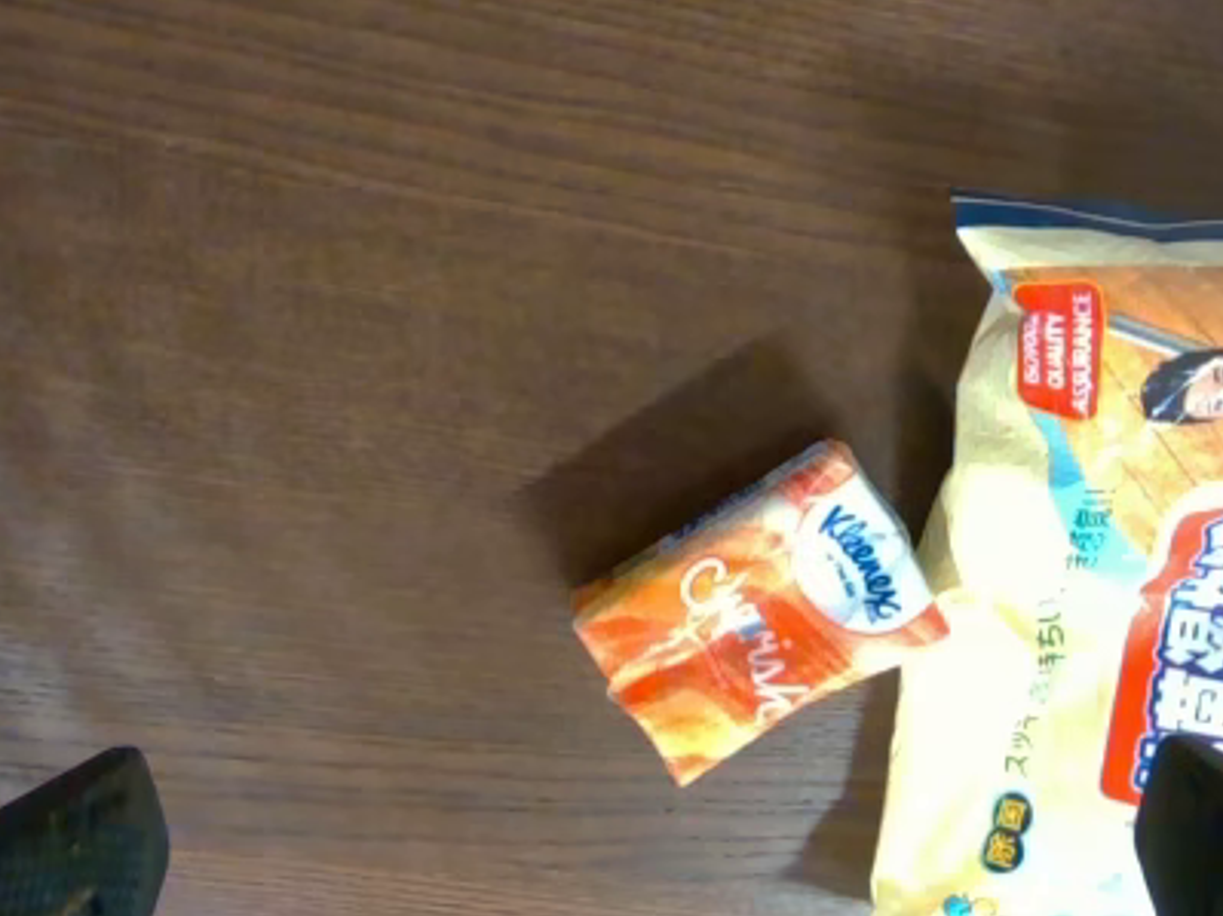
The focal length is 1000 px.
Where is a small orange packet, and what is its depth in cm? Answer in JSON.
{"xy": [773, 601], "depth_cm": 22.6}
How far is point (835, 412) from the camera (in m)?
0.25
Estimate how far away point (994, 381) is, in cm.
21.8
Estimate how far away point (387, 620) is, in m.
0.25
